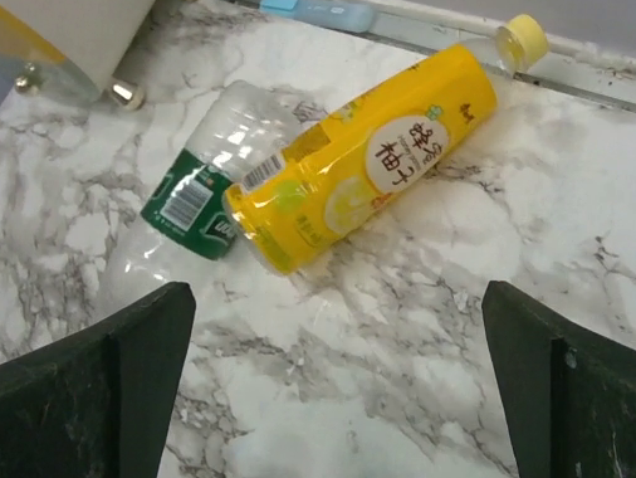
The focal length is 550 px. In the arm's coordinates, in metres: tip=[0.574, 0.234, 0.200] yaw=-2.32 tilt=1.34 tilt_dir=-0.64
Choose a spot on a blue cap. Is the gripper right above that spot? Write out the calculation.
Blue cap: pixel (279, 3)
Going straight down, the gripper lands at: (480, 385)
Error right in the picture ≈ -0.142 m
Error up in the picture ≈ 0.339 m
Picture right, in the arm's axes = (cos(yaw), sin(yaw)) = (cos(-2.32), sin(-2.32)) = (-0.681, -0.732)
Picture up, in the arm's axes = (-sin(yaw), cos(yaw)) = (0.732, -0.681)
Move = error right × picture right + error up × picture up = -0.142 × (-0.681, -0.732) + 0.339 × (0.732, -0.681) = (0.345, -0.127) m
Target = tip + move = (0.574, 0.234) + (0.345, -0.127) = (0.919, 0.107) m
Length of the move = √(0.345² + (-0.127)²) = 0.368 m
Lined up (within 0.02 m)? 0.368 ≥ 0.02, so no
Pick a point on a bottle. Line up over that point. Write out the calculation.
Bottle: pixel (327, 181)
Going straight down, the gripper lands at: (480, 385)
Error right in the picture ≈ -0.060 m
Error up in the picture ≈ 0.105 m
Picture right, in the arm's axes = (cos(yaw), sin(yaw)) = (cos(-2.32), sin(-2.32)) = (-0.681, -0.732)
Picture up, in the arm's axes = (-sin(yaw), cos(yaw)) = (0.732, -0.681)
Move = error right × picture right + error up × picture up = -0.060 × (-0.681, -0.732) + 0.105 × (0.732, -0.681) = (0.118, -0.028) m
Target = tip + move = (0.574, 0.234) + (0.118, -0.028) = (0.692, 0.206) m
Length of the move = √(0.118² + (-0.028)²) = 0.121 m
Lined up before the move (within 0.02 m)? 0.121 ≥ 0.02, so no
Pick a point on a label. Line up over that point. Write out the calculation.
Label: pixel (184, 213)
Going straight down, the gripper lands at: (480, 385)
Error right in the picture ≈ -0.173 m
Error up in the picture ≈ 0.115 m
Picture right, in the arm's axes = (cos(yaw), sin(yaw)) = (cos(-2.32), sin(-2.32)) = (-0.681, -0.732)
Picture up, in the arm's axes = (-sin(yaw), cos(yaw)) = (0.732, -0.681)
Move = error right × picture right + error up × picture up = -0.173 × (-0.681, -0.732) + 0.115 × (0.732, -0.681) = (0.202, 0.048) m
Target = tip + move = (0.574, 0.234) + (0.202, 0.048) = (0.776, 0.282) m
Length of the move = √(0.202² + 0.048²) = 0.208 m
Lined up before the move (within 0.02 m)? 0.208 ≥ 0.02, so no
